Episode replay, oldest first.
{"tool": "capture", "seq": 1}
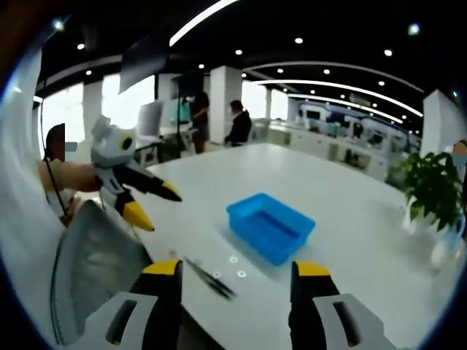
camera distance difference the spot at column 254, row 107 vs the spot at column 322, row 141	2.51m
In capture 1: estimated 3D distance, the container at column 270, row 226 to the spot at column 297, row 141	2.63m
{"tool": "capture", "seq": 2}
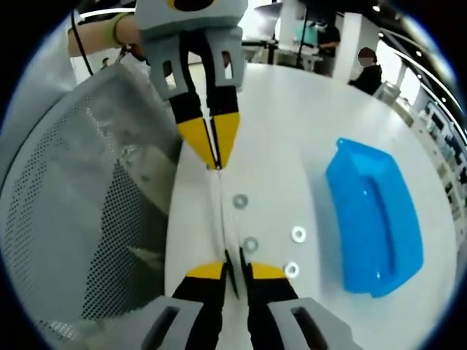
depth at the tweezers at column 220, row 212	0.16m
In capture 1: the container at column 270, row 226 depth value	0.36m
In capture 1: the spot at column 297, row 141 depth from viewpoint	2.59m
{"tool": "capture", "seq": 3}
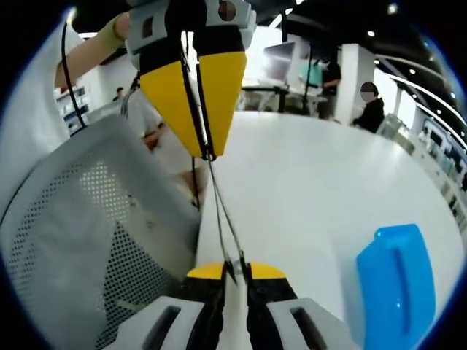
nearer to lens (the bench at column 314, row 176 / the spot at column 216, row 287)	the spot at column 216, row 287
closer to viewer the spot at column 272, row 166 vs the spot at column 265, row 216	the spot at column 265, row 216
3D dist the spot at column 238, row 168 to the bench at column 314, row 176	0.14m
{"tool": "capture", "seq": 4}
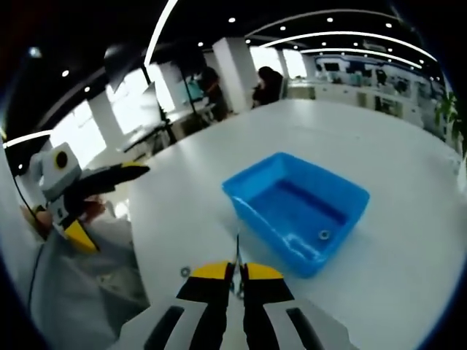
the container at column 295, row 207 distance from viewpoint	0.22m
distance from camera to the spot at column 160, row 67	2.78m
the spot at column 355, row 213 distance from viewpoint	0.16m
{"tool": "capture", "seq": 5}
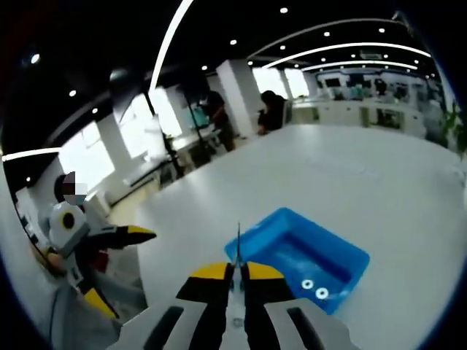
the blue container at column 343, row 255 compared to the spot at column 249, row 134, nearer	the blue container at column 343, row 255
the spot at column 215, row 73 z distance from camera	3.71m
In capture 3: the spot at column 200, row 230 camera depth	0.18m
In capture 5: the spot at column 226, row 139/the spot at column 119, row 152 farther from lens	the spot at column 119, row 152
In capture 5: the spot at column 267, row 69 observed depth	3.94m
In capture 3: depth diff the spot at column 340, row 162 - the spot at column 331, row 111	-1.59m
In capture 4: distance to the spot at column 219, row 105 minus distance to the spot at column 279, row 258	2.05m
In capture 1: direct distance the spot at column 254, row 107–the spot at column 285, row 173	4.90m
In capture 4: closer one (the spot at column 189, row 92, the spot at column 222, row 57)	the spot at column 189, row 92
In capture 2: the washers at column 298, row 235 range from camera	0.14m
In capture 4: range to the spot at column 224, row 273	0.08m
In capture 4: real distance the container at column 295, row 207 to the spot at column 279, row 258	0.08m
